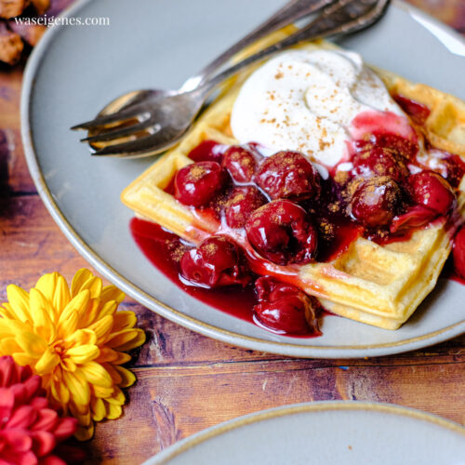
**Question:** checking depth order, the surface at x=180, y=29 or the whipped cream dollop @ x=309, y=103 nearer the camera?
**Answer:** The whipped cream dollop @ x=309, y=103

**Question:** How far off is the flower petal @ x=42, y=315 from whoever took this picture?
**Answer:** Approximately 21.9cm

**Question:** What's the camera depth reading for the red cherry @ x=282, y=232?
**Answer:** Approximately 23.0cm

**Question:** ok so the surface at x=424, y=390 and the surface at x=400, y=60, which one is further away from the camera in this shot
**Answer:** The surface at x=400, y=60

